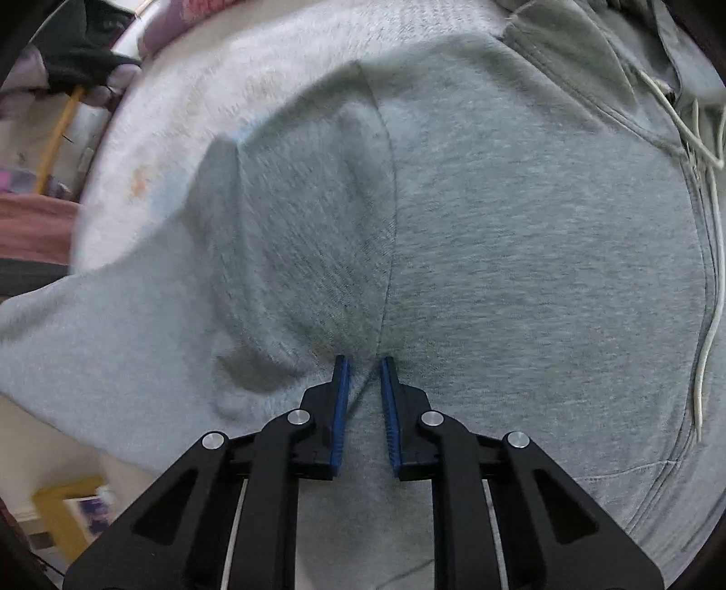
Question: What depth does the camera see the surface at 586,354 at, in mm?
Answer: 86 mm.

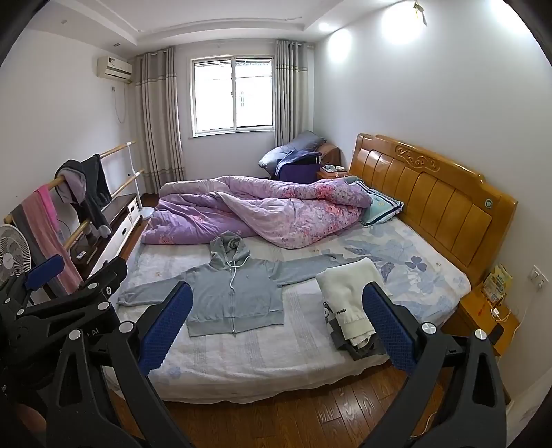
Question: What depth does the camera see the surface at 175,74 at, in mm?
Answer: 2465 mm.

